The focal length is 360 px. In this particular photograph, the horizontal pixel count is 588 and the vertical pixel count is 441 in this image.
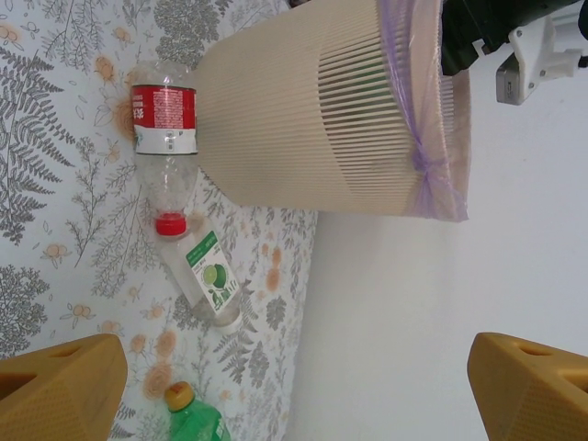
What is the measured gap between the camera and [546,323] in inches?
22.54

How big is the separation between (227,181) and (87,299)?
0.212 meters

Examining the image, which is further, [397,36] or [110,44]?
[110,44]

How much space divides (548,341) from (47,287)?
26.66 inches

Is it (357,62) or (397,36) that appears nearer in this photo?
(397,36)

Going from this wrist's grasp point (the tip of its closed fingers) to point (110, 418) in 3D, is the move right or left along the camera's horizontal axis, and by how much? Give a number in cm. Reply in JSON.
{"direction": "left", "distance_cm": 4.6}

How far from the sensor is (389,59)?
283mm

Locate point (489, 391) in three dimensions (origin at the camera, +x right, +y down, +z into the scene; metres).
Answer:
(0.047, 0.041, 0.086)

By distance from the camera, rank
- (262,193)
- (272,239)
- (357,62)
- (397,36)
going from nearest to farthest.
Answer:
(397,36) → (357,62) → (262,193) → (272,239)

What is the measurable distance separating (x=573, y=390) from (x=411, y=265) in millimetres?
659

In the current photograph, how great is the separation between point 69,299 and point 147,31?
29.4 cm

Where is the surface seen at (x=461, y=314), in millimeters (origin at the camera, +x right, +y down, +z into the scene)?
(293, 167, 632)

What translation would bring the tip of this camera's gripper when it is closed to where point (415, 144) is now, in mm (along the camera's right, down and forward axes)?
(101, -98, 211)

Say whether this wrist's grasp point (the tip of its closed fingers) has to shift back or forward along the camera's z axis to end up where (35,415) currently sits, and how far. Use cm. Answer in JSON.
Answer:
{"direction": "back", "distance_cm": 2.9}

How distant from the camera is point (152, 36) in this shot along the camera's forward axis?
0.404 metres

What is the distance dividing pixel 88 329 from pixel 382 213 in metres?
0.330

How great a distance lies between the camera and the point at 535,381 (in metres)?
0.070

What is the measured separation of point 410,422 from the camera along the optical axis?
620 mm

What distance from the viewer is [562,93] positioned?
2.181 ft

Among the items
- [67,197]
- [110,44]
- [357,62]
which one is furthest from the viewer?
[110,44]

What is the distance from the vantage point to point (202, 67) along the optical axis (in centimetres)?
44.6

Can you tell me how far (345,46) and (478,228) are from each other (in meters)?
0.486

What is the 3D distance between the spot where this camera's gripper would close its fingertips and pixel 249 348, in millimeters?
504

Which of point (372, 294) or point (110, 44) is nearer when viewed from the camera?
point (110, 44)

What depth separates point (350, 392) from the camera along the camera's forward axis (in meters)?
0.680

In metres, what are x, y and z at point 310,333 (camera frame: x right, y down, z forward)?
(0.031, 0.235, 0.752)

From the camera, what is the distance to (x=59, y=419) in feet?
0.230
